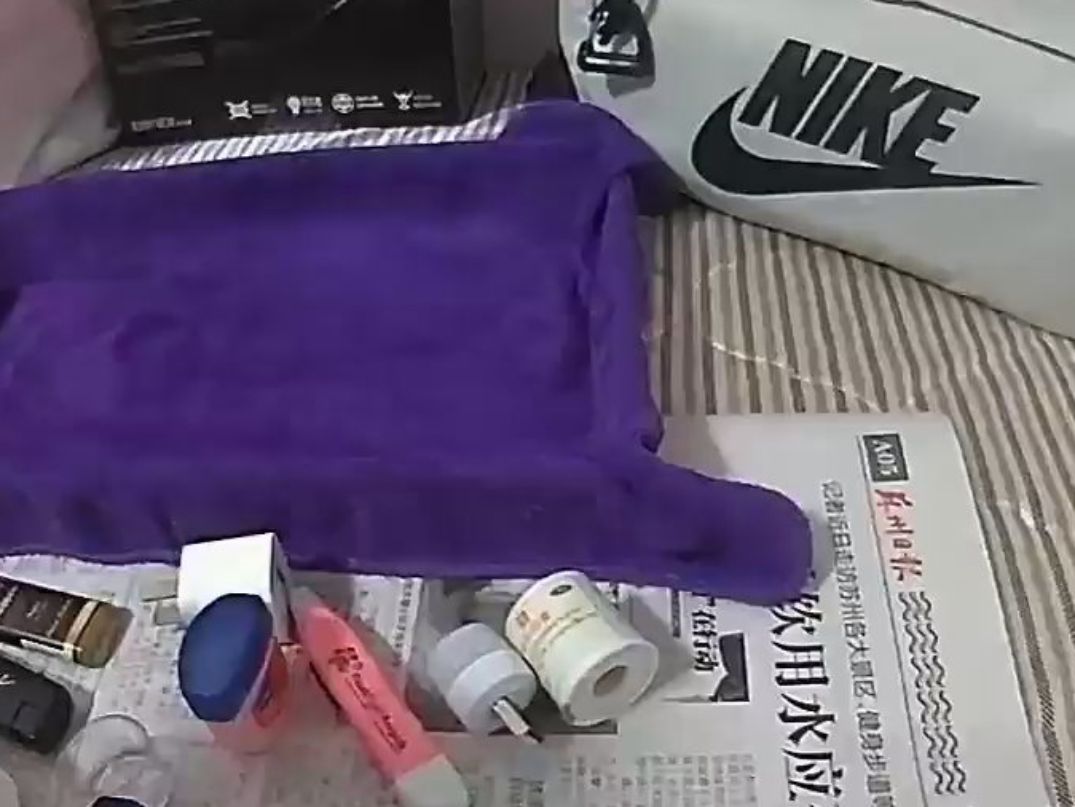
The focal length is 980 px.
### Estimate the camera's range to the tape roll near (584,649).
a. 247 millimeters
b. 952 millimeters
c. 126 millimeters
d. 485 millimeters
a

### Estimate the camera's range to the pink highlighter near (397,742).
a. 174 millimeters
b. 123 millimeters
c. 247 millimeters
c

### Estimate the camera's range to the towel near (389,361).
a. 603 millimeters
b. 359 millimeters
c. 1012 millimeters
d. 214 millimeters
b

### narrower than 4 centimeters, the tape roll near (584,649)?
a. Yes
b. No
a

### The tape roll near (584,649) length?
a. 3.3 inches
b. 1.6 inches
b

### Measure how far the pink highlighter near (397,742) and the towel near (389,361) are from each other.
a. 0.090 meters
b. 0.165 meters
b

